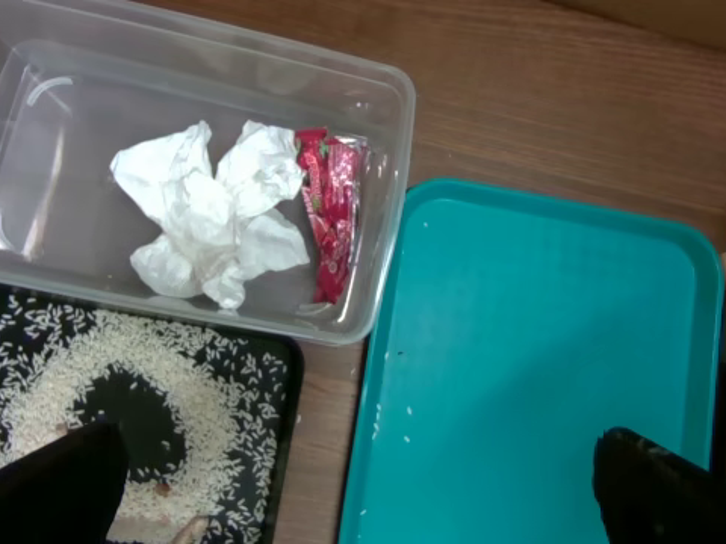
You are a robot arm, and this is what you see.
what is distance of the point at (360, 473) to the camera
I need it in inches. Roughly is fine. 15
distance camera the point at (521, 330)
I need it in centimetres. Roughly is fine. 42
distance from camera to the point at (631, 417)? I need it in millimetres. 423
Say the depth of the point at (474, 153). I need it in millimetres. 435
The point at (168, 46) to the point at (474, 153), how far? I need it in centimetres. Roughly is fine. 26
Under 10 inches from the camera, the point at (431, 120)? No.
